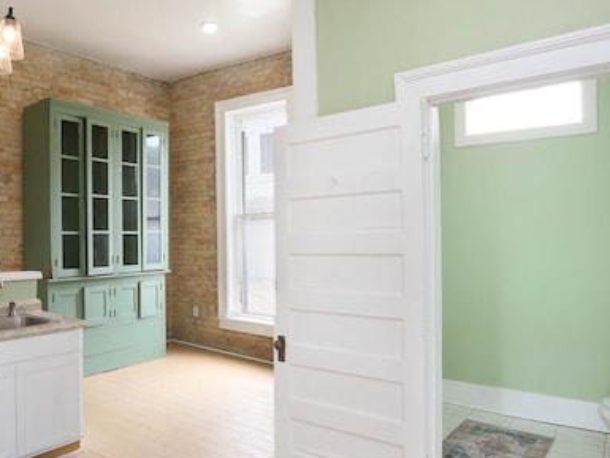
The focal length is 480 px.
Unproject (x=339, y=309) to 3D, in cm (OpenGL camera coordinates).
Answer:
(17, -42, -250)

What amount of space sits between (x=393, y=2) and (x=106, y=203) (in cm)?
348

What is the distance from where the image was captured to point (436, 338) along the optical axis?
2.44 m

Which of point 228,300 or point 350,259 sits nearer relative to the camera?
point 350,259

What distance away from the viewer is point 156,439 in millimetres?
3138

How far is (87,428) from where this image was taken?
326 cm

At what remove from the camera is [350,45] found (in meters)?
2.62

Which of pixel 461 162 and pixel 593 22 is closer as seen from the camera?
pixel 593 22

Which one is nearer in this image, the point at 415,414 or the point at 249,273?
the point at 415,414

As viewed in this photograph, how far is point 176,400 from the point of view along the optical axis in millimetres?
3950

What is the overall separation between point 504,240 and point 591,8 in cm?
217

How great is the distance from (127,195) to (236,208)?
1274mm

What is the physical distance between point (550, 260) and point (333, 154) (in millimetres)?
2181

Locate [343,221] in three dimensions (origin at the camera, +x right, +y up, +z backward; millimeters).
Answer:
(183, 37, -2508)

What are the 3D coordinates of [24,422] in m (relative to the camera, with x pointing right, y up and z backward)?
(-1.61, -1.11, -2.50)

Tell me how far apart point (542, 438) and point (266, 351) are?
2.71m

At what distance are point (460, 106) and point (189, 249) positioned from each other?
3492 mm

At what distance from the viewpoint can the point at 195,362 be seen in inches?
204

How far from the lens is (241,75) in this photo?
5509 mm

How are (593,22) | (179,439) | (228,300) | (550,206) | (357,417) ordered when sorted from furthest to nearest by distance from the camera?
(228,300) > (550,206) > (179,439) > (357,417) > (593,22)

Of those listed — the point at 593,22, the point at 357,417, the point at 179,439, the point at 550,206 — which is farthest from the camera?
the point at 550,206

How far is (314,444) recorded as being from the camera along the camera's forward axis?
8.46 ft

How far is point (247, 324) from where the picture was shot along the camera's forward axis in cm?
536
